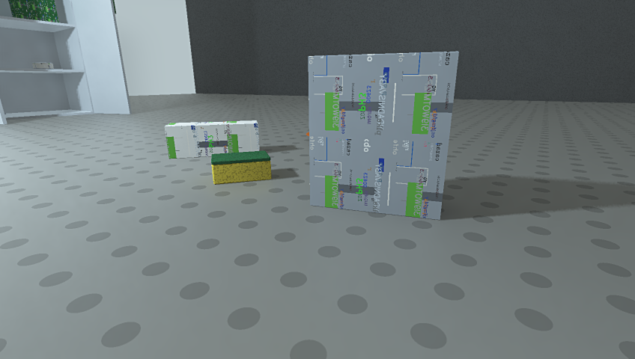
From the sponge at column 240, row 167 to the box at column 380, row 131 it is 26.5 centimeters.
Pixel column 448, row 188 lies at a distance from pixel column 436, row 132 of about 17.8 centimeters.
Looking through the camera, the sponge at column 240, row 167 is about 55.3 centimeters away.
When pixel column 436, row 132 and pixel column 448, row 188 are compared by distance to the camera, the closer is pixel column 436, row 132.
